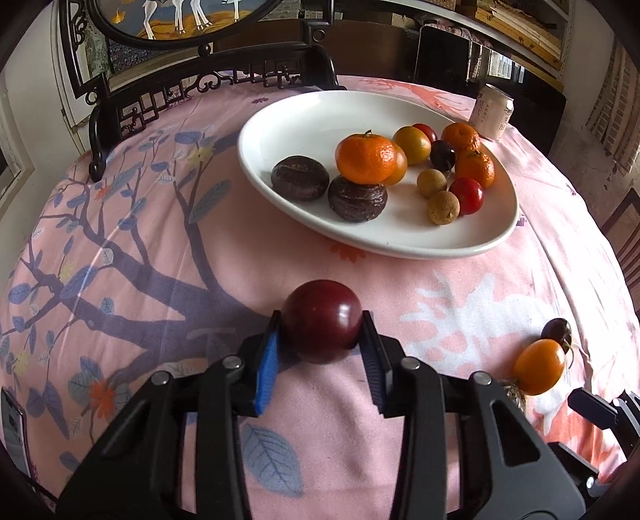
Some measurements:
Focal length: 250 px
A curtain drawn across the picture starting from the right side would cover which first, the red tomato at (467, 190) or the dark red fruit at (321, 322)?
[a] the red tomato
[b] the dark red fruit
Answer: [a] the red tomato
Approaching the red tomato at (467, 190) to sweep it apart from the dark red fruit at (321, 322): come at it from the left or right, in camera terms?
[a] right
[b] left
Answer: [b] left
